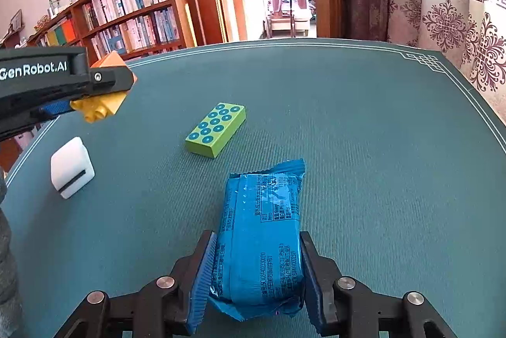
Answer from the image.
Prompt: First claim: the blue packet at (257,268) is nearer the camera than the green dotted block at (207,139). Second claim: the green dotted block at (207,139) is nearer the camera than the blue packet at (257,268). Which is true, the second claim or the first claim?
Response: The first claim

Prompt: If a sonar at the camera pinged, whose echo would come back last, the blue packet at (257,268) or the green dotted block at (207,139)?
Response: The green dotted block

